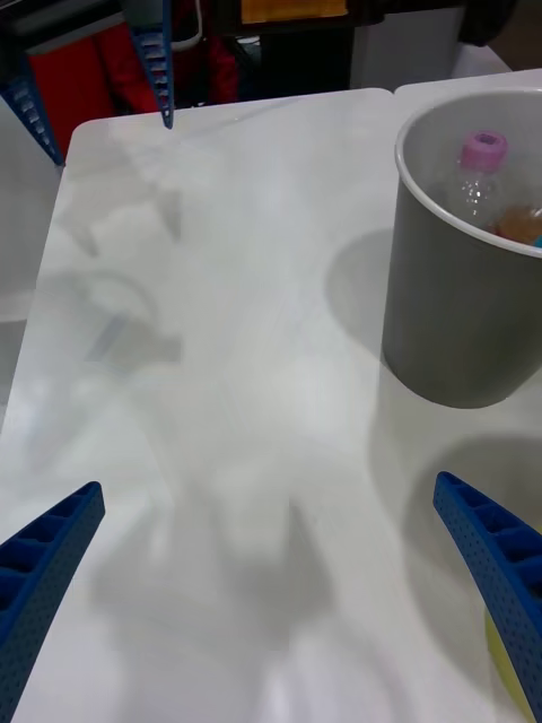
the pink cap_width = 3 cm
